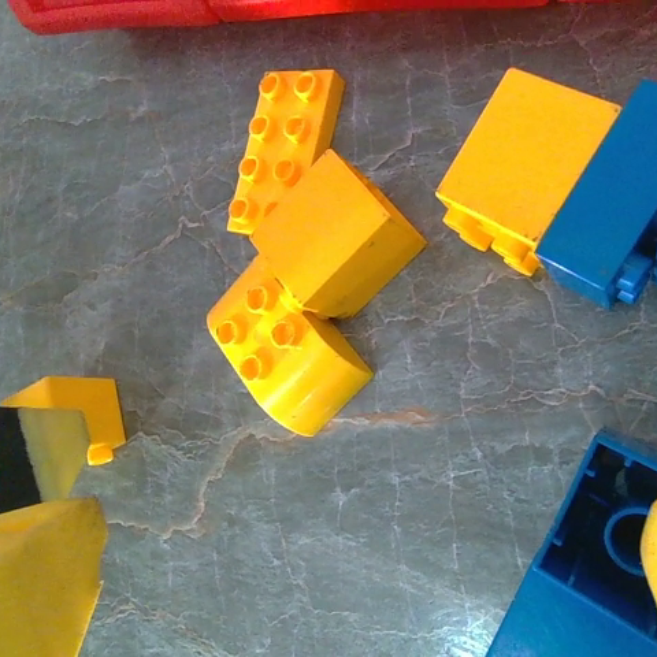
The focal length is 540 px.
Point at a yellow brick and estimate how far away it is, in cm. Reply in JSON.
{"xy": [336, 240], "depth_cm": 15.6}
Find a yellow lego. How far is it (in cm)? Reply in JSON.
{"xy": [539, 130], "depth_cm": 13.4}
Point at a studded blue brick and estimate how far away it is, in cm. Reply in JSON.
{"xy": [582, 602], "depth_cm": 11.7}
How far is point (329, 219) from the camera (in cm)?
15.7
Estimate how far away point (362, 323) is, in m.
0.184
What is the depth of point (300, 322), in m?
0.171
